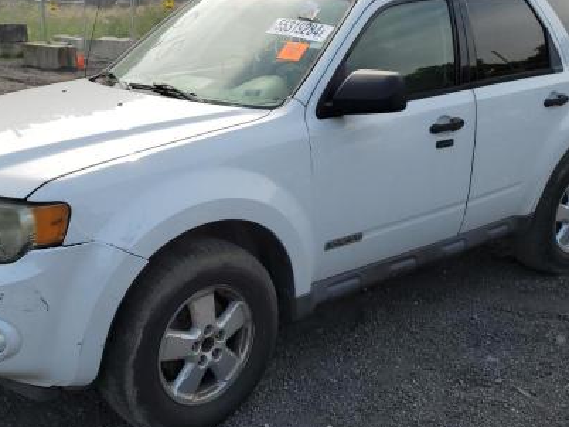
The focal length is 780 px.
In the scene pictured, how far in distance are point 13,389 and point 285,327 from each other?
1.73 metres

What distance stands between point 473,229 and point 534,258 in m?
0.76

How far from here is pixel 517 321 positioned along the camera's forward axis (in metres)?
4.44

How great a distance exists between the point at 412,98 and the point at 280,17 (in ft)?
2.49

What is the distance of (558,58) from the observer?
4.75 meters

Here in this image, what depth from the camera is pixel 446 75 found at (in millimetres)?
4069

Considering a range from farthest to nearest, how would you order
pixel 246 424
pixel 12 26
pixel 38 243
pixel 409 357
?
pixel 12 26 → pixel 409 357 → pixel 246 424 → pixel 38 243

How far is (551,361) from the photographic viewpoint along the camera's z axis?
399 centimetres

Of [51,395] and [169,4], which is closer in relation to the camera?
[51,395]

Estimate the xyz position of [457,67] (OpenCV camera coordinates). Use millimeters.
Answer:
(902, -764, 4123)

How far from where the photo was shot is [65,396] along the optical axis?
3508mm

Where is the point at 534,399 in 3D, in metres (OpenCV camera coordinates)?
(1.12, 0.84, 3.62)

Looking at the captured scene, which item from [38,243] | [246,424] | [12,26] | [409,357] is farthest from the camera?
[12,26]

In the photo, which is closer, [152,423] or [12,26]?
[152,423]

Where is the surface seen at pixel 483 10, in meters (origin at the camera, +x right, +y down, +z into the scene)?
(1.09, -1.12, 4.35)

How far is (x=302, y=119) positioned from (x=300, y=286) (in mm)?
726

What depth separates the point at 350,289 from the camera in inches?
146

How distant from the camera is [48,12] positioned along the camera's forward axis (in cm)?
2352

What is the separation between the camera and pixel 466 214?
4.26 meters

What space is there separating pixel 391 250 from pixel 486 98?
1007 millimetres

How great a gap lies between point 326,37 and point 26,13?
23.1 m

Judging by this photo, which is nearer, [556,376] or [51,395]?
[51,395]

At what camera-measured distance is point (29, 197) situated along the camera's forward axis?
2643mm
